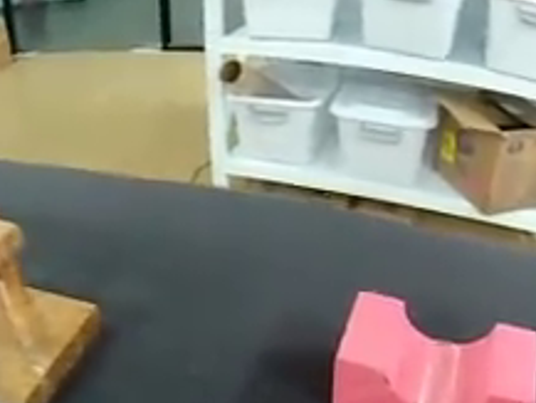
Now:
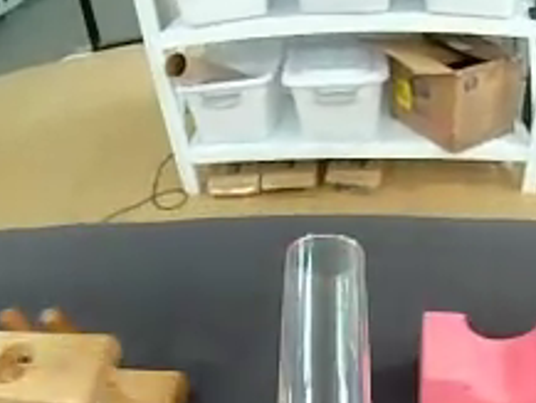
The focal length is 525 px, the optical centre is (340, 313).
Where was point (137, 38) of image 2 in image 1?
[201, 42]
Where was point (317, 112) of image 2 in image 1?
[359, 147]
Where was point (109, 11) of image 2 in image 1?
[185, 14]
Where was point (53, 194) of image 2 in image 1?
hidden
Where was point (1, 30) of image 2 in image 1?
[79, 10]
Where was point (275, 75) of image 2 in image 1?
[325, 102]
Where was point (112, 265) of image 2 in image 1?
[82, 206]
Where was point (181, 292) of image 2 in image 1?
[135, 241]
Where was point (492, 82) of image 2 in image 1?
out of view
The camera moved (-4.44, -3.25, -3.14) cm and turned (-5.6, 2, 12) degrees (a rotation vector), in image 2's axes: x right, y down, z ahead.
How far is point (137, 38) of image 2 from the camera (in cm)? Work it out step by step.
Same point in image 1: (201, 42)
Lens distortion: too large to triangulate
Estimated depth ≈ 296.5 cm
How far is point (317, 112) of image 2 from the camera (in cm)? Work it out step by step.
Same point in image 1: (359, 147)
Lens distortion: too large to triangulate
Estimated depth ≈ 146.5 cm
